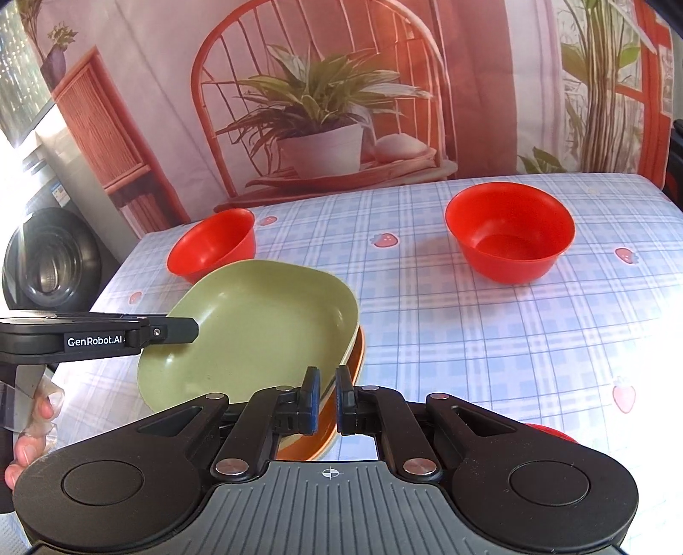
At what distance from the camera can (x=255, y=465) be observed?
0.186 feet

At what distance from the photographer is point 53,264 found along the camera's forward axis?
3.401 ft

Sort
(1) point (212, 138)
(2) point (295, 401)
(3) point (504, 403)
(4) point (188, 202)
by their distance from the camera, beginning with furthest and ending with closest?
(4) point (188, 202) > (1) point (212, 138) > (3) point (504, 403) > (2) point (295, 401)

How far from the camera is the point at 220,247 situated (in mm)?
400

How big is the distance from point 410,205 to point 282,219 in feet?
0.580

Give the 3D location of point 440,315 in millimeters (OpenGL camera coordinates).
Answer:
(94, -15, -254)

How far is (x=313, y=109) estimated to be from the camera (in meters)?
0.443

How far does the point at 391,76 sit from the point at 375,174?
0.176 meters

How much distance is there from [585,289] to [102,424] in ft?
1.663

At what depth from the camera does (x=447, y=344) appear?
0.768 ft

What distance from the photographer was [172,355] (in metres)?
0.195

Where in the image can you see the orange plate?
(356,358)

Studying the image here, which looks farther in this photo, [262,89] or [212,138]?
[212,138]

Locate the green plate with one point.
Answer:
(255,324)

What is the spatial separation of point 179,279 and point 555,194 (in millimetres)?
513

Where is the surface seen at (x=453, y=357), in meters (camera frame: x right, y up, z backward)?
(0.095, -0.045, -0.225)

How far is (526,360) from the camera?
0.661 ft

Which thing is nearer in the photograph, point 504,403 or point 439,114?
point 504,403

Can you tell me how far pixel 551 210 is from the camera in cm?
23.5
